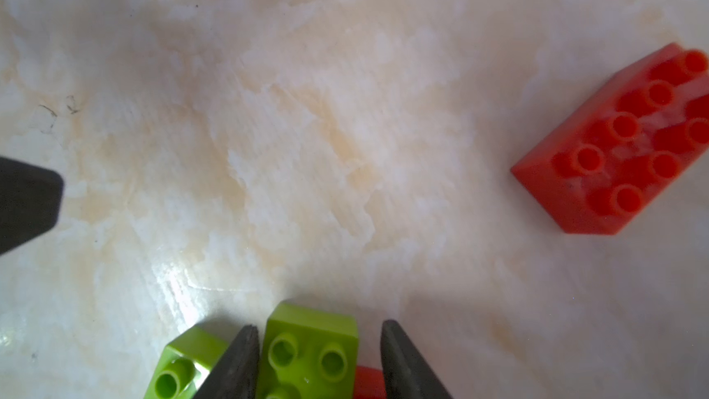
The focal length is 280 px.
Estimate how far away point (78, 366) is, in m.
0.115
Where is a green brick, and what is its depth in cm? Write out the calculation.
Pixel: (311, 340)
Edge pixels: (260, 366), (354, 377)
Size in pixels = √((354 - 260)² + (377 - 366)²) = 95 px
Real size ≈ 3.0 cm
Depth = focal length × real size / size in pixels = 280 × 3.0 / 95 = 8.8 cm
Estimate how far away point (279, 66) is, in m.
0.127
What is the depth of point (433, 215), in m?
0.114
